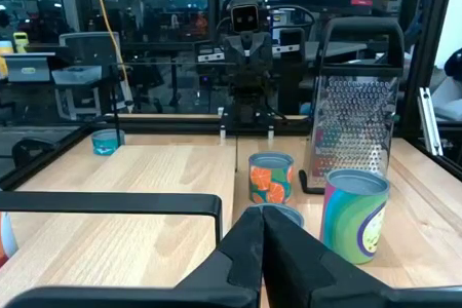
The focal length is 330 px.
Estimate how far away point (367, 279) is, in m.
0.061
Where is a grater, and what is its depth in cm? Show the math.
Location: (355, 87)
Edge pixels: (312, 100), (394, 112)
Apparent size = √((394 − 312)² + (112 − 100)²) = 83 px
Real size ≈ 11.3 cm
Distance from the camera = focal length × real size / apparent size = 330 × 11.3 / 83 = 44.9 cm
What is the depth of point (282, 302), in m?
0.078
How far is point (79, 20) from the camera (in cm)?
304.3
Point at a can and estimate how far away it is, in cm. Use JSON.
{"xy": [355, 188], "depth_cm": 35.0}
